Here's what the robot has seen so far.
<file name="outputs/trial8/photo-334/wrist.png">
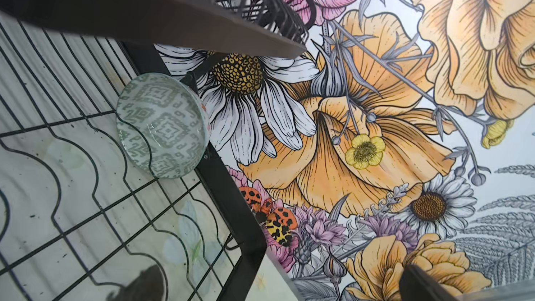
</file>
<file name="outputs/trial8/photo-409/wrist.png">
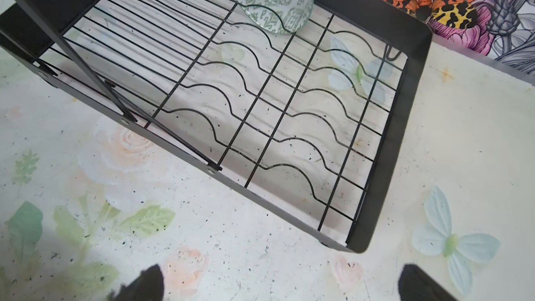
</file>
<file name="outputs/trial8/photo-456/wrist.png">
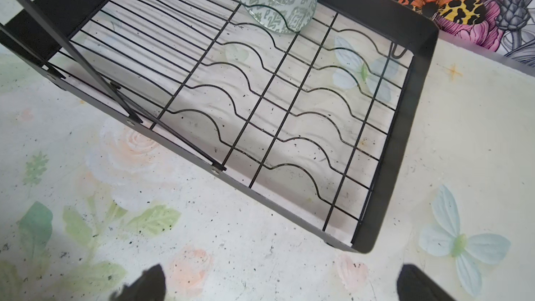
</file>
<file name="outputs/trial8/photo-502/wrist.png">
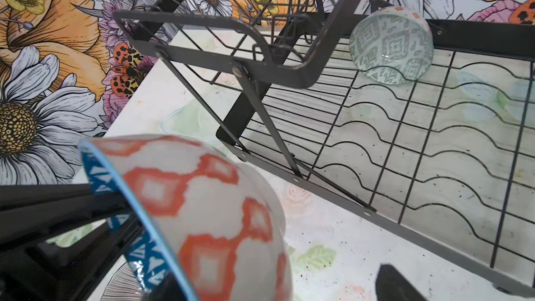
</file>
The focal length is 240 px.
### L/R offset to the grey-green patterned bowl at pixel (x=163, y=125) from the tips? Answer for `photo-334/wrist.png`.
Left: 16.1 cm

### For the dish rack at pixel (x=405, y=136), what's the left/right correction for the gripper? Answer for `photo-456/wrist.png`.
Right: 13.1 cm

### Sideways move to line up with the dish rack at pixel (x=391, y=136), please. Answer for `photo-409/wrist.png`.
Right: 12.8 cm

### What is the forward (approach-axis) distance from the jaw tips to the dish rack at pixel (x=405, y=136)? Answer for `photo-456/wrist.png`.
~16.3 cm

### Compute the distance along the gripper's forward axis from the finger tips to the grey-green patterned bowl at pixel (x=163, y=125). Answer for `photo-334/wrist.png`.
~24.5 cm

